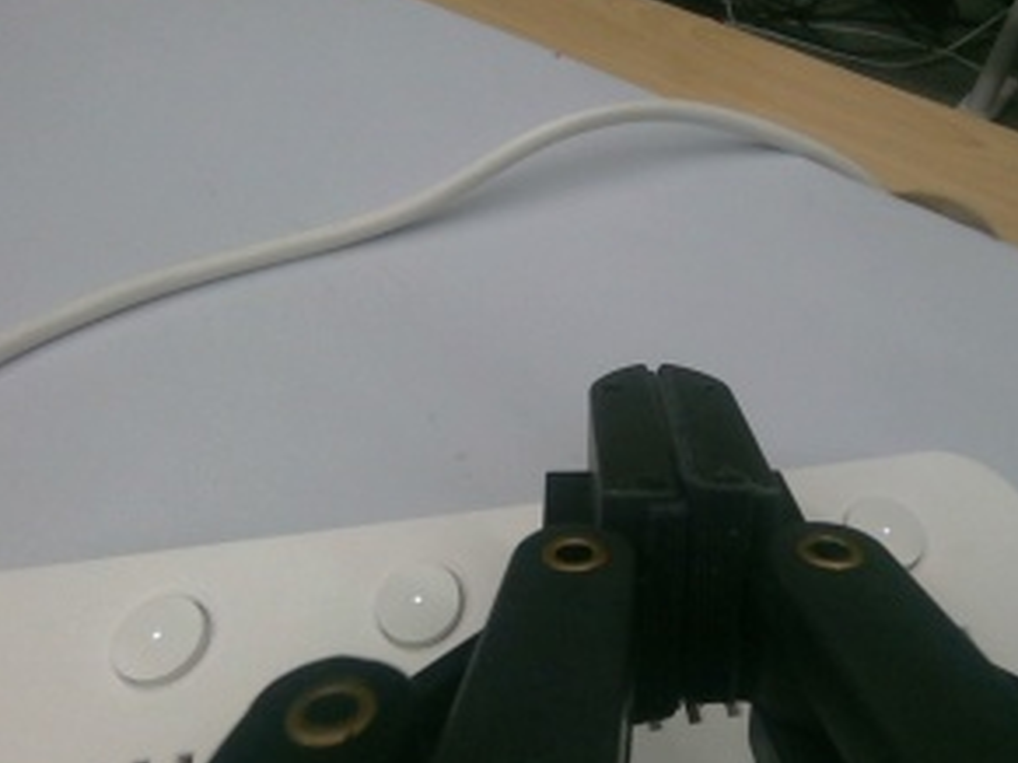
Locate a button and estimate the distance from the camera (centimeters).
(x=421, y=603), 12.8cm
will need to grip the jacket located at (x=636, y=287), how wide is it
I can't tell, because I don't see any jacket.
